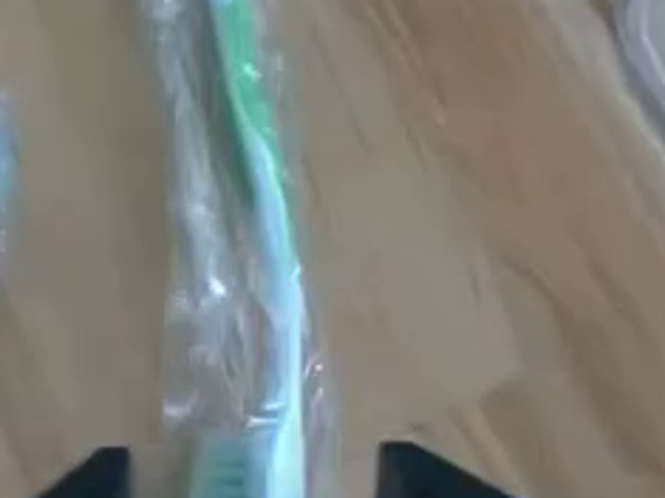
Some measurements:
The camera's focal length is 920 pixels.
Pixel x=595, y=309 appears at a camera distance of 16.3 centimeters.
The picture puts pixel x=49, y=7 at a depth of 16.8 centimeters.
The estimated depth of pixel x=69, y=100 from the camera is 16.1 centimeters.
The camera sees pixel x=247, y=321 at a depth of 15.2 centimeters.
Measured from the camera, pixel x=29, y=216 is 15.2 centimeters away.
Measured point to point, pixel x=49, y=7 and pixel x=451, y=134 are 7.7 centimeters apart.
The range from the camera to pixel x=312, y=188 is 16.3 centimeters.
